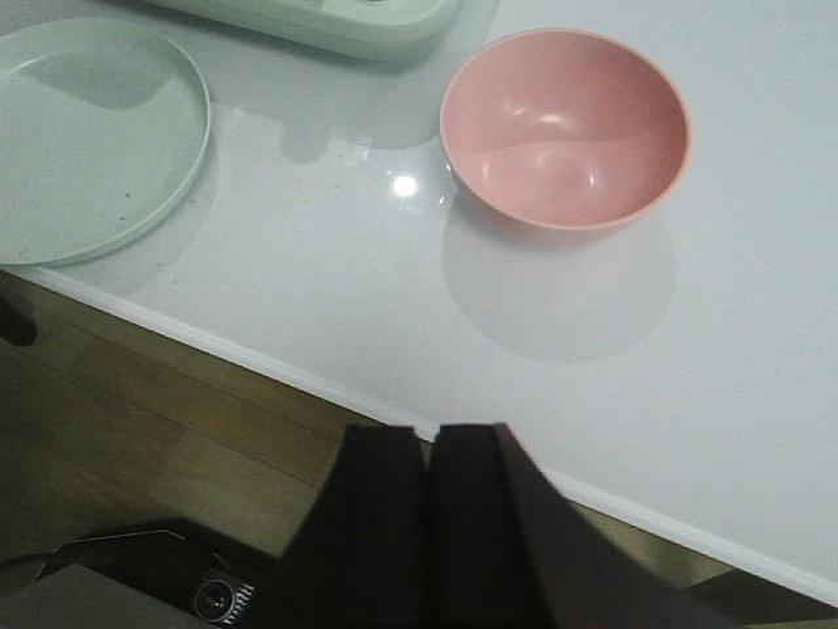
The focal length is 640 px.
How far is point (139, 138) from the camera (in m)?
0.409
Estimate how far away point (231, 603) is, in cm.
90.6
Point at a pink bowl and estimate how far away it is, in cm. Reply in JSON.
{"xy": [566, 130], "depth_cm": 39.7}
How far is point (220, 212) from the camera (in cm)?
39.3
